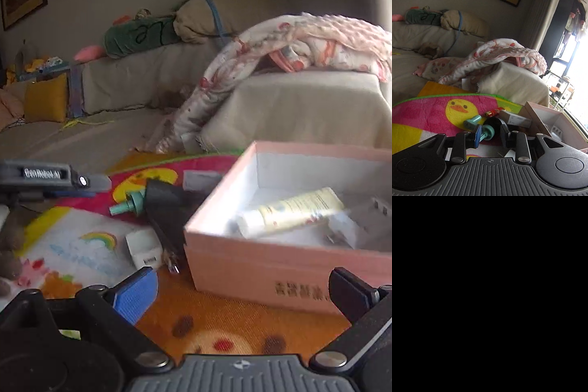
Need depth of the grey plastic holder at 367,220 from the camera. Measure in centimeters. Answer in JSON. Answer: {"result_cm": 29.1}
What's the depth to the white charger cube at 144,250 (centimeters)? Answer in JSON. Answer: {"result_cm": 30.5}
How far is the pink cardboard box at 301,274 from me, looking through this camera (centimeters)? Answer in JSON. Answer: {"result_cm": 19.9}
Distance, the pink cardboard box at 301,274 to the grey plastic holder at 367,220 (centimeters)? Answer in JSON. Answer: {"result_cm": 14.8}
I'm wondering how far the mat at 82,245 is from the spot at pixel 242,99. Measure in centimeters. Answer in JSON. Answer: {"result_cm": 33.5}
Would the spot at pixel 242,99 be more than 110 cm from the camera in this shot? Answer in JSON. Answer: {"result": false}
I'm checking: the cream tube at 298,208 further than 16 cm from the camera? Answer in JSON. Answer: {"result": true}
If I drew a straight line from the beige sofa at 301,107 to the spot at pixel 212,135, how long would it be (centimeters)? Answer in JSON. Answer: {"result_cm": 15.8}
